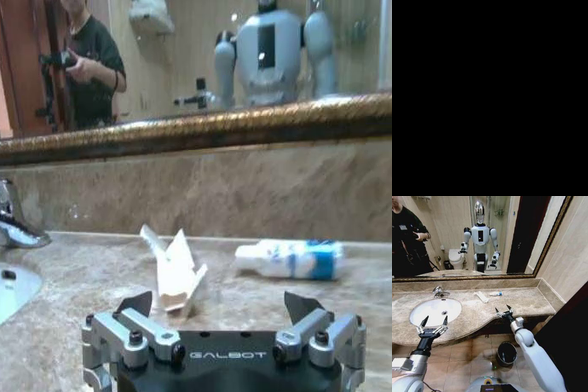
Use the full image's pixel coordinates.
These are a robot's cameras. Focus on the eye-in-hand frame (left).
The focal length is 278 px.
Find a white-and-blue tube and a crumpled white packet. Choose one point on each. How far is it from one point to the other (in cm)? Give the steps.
White-and-blue tube: pixel (291, 257), depth ≈ 37.1 cm
Crumpled white packet: pixel (175, 269), depth ≈ 36.8 cm
Gap across the image ≈ 15.6 cm
Depth gap = 37.1 - 36.8 = 0.3 cm
Straight-line distance = √(gap across the image² + depth gap²) = √(15.6² + 0.3²) = 15.6 cm
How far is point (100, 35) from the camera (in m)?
1.36
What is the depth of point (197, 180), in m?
0.53
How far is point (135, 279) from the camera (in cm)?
42.8
